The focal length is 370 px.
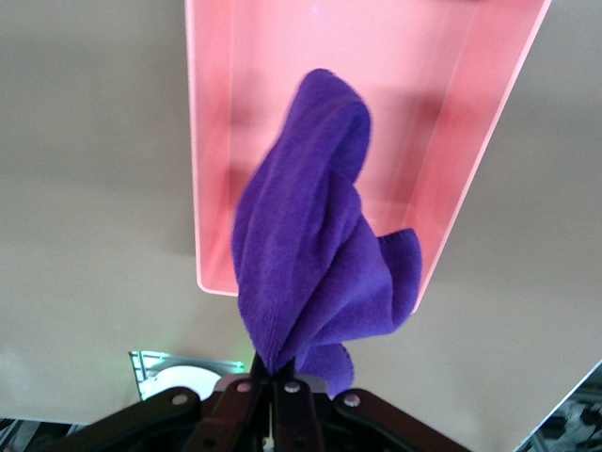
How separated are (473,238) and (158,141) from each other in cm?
40.4

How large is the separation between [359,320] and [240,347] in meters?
0.49

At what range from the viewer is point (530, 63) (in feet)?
1.16

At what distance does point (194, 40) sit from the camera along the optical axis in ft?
0.86

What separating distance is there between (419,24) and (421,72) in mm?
43

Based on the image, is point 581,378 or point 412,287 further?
point 581,378

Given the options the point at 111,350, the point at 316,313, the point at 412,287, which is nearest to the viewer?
the point at 316,313

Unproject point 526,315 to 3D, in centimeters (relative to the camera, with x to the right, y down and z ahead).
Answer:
(33.6, 13.3, 54.4)

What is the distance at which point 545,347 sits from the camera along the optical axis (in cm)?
58.2

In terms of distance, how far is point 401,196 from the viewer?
437mm

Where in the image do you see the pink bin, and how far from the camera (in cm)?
(451, 141), 35.4 cm

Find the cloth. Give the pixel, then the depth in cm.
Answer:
(301, 245), 14.3 cm

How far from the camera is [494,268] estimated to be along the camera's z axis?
19.52 inches

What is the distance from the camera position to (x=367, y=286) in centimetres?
16.0

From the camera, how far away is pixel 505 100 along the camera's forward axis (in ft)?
0.92

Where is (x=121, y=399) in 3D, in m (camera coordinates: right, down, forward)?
(-0.356, 0.337, 0.707)

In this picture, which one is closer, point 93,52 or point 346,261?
point 346,261

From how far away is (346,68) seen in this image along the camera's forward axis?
360mm
